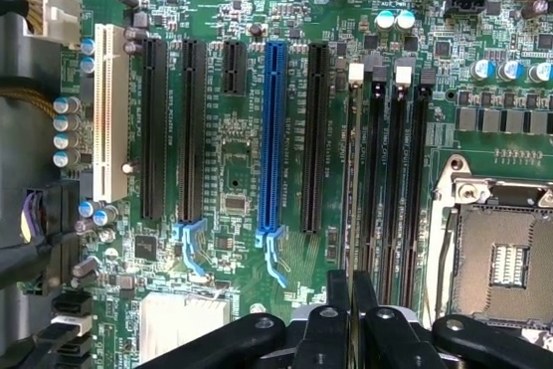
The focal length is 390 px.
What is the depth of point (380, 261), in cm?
19.3
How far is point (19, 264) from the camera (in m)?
0.147
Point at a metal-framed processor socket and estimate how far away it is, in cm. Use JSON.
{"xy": [512, 265], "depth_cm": 18.7}
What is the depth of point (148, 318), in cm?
20.1
